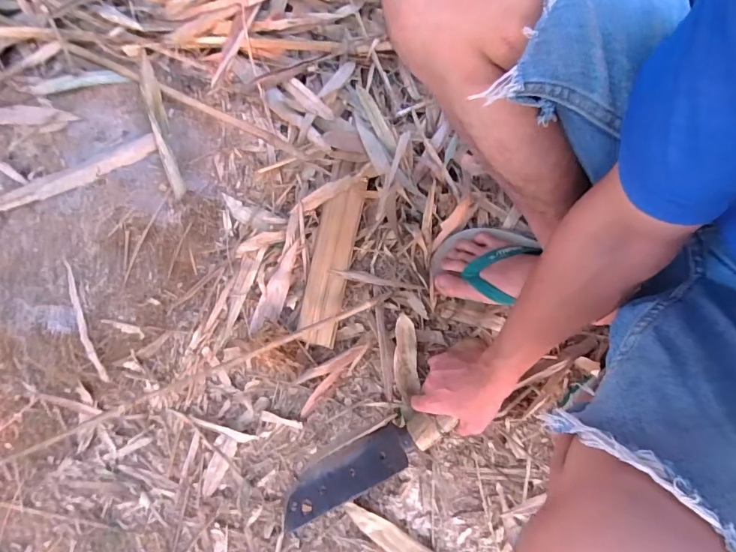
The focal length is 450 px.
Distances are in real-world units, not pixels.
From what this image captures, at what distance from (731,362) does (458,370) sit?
0.303 m

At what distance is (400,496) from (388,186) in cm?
43.6

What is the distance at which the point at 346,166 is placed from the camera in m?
0.670

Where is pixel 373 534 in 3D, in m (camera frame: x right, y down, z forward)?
(0.007, 0.361, 0.625)

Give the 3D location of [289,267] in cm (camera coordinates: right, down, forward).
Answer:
(-11.7, -1.3, 66.5)

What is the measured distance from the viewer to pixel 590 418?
0.278m

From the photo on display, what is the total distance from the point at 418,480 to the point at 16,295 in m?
0.641

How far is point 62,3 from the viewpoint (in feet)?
2.264

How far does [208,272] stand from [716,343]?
611 millimetres

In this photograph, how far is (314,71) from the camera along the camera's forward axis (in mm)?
680

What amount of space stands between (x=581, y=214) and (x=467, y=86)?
0.133m

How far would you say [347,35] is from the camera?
0.673 m

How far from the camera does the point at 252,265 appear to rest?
67.4 cm

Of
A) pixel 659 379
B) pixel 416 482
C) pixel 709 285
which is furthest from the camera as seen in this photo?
pixel 416 482

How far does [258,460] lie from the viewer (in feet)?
2.224

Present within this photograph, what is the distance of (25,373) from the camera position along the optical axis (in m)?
0.736

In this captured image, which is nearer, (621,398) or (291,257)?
(621,398)

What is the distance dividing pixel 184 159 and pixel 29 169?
0.762 ft

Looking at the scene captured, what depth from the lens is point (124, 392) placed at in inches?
27.95

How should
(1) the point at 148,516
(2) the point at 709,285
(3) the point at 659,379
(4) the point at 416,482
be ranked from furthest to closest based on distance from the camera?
(1) the point at 148,516, (4) the point at 416,482, (2) the point at 709,285, (3) the point at 659,379

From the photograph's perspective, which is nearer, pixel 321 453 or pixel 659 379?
pixel 659 379

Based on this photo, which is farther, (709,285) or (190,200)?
(190,200)

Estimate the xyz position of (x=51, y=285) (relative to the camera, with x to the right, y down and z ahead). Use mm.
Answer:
(-462, 14, 653)
